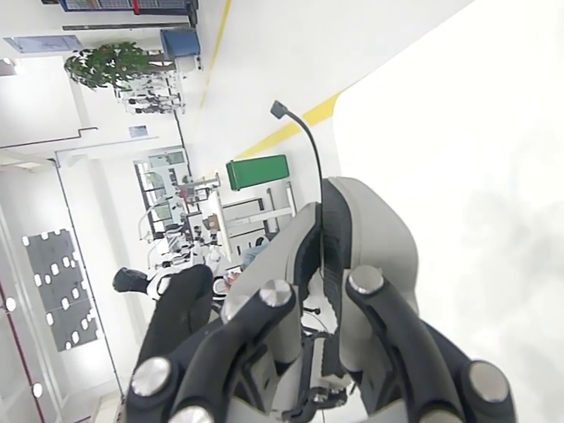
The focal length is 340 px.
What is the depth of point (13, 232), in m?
5.486
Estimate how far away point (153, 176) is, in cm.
599.5
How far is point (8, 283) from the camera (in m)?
5.303
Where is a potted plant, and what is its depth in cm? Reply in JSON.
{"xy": [115, 63], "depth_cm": 453.9}
